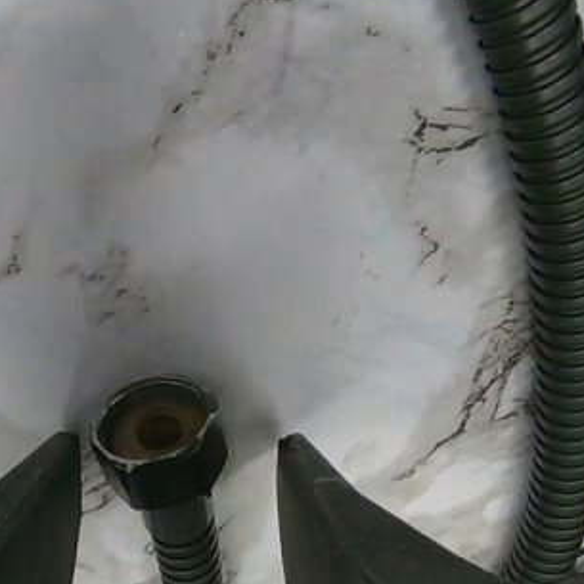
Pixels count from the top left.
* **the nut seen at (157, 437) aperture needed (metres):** 0.022
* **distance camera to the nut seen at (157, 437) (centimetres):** 14.0
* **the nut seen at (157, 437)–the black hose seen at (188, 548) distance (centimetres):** 2.9
